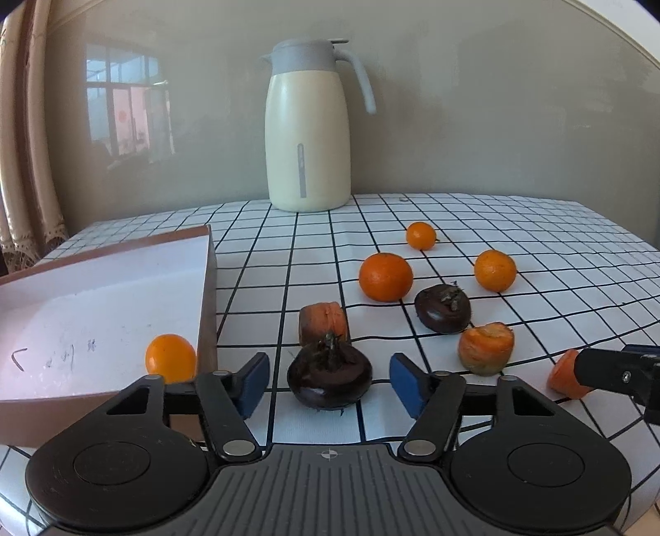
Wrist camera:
viewer distance to point (445, 423) (millimeters) = 69
checked tablecloth position in the image = (536, 231)
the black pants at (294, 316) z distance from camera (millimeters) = no black pants in this image
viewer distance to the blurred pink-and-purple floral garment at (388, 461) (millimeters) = not in the image
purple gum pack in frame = false
depth of point (167, 238) (millimeters) = 275
dark fruit (x, y) = (329, 380)
